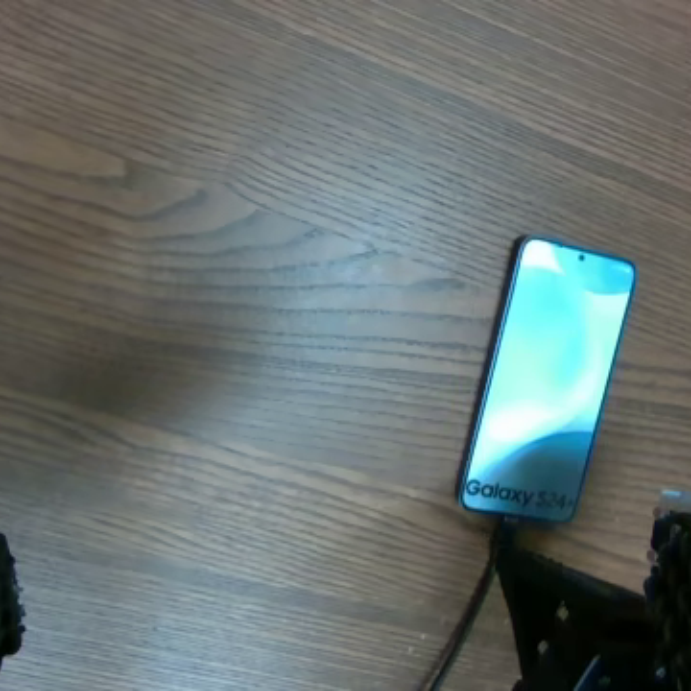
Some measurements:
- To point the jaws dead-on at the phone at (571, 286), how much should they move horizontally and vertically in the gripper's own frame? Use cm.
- Right: 14.0 centimeters, down: 4.9 centimeters.
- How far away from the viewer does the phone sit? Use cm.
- 34.4 centimeters.
